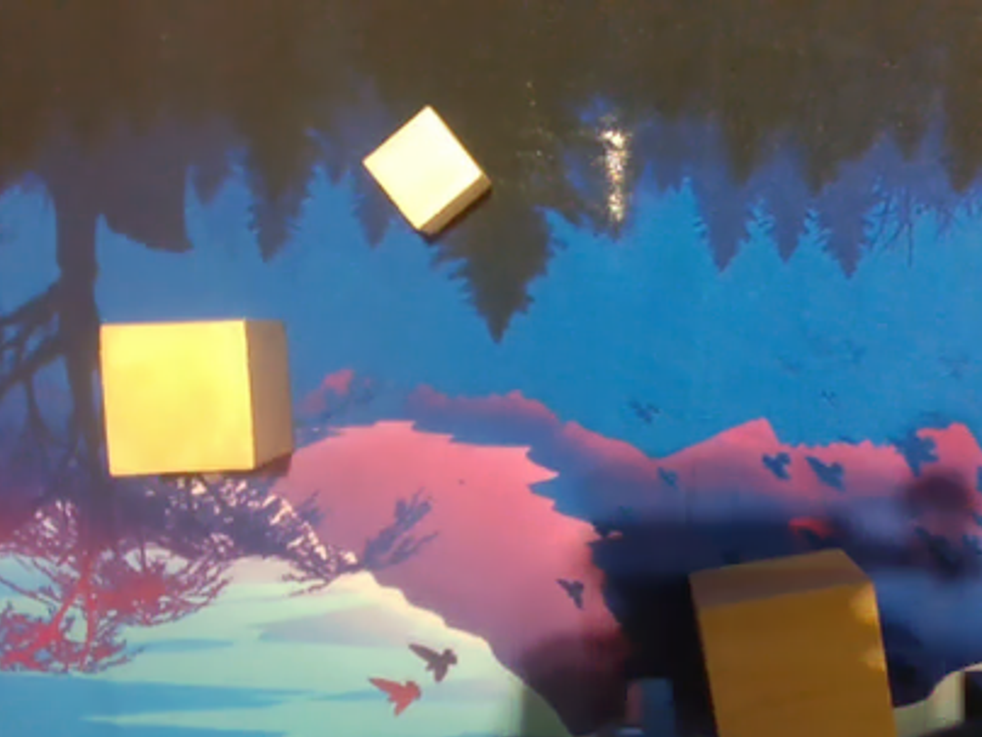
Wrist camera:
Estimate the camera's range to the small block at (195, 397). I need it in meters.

I'd estimate 0.369 m.

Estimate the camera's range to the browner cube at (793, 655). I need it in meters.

I'd estimate 0.372 m.

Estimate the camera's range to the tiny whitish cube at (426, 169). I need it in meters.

I'd estimate 0.382 m.

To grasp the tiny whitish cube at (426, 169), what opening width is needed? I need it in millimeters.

I'd say 32 mm.

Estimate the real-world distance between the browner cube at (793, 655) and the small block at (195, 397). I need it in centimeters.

Approximately 21.9 cm.

